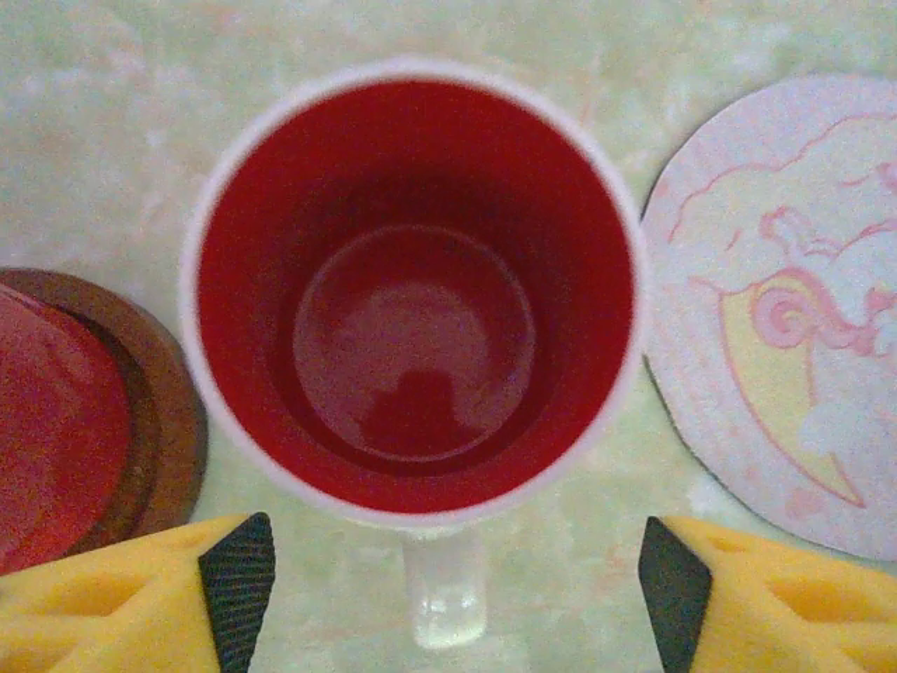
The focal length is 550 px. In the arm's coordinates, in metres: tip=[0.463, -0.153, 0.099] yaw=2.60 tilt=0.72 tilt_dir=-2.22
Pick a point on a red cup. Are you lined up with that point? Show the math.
Red cup: pixel (412, 276)
Spot straight below the gripper: (454, 508)
Offset right in the picture ≈ -0.007 m
Offset up in the picture ≈ 0.064 m
Picture right, in the arm's axes = (cos(yaw), sin(yaw)) = (cos(2.60), sin(2.60)) = (-0.857, 0.516)
Picture up, in the arm's axes = (-sin(yaw), cos(yaw)) = (-0.516, -0.857)
Move = offset right · picture right + offset up · picture up = -0.007 · (-0.857, 0.516) + 0.064 · (-0.516, -0.857) = (-0.027, -0.058) m
Target = tip + move = (0.463, -0.153) + (-0.027, -0.058) = (0.436, -0.211) m
Length of the move = √((-0.027)² + (-0.058)²) = 0.064 m
Lined up (within 0.02 m)? 0.064 ≥ 0.02, so no
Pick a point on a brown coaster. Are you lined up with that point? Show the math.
Brown coaster: pixel (154, 498)
Spot straight below the gripper: (454, 508)
Offset right in the picture ≈ -0.081 m
Offset up in the picture ≈ -0.005 m
Picture right, in the arm's axes = (cos(yaw), sin(yaw)) = (cos(2.60), sin(2.60)) = (-0.857, 0.516)
Picture up, in the arm's axes = (-sin(yaw), cos(yaw)) = (-0.516, -0.857)
Move = offset right · picture right + offset up · picture up = -0.081 · (-0.857, 0.516) + (-0.005) · (-0.516, -0.857) = (0.072, -0.038) m
Target = tip + move = (0.463, -0.153) + (0.072, -0.038) = (0.535, -0.191) m
Length of the move = √(0.072² + (-0.038)²) = 0.081 m
Lined up (within 0.02 m)? 0.081 ≥ 0.02, so no
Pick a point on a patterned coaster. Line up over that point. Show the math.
Patterned coaster: pixel (771, 216)
Spot straight below the gripper: (454, 508)
Offset right in the picture ≈ 0.124 m
Offset up in the picture ≈ 0.095 m
Picture right, in the arm's axes = (cos(yaw), sin(yaw)) = (cos(2.60), sin(2.60)) = (-0.857, 0.516)
Picture up, in the arm's axes = (-sin(yaw), cos(yaw)) = (-0.516, -0.857)
Move = offset right · picture right + offset up · picture up = 0.124 · (-0.857, 0.516) + 0.095 · (-0.516, -0.857) = (-0.155, -0.017) m
Target = tip + move = (0.463, -0.153) + (-0.155, -0.017) = (0.308, -0.170) m
Length of the move = √((-0.155)² + (-0.017)²) = 0.156 m
Lined up before moving (within 0.02 m)? 0.156 ≥ 0.02, so no
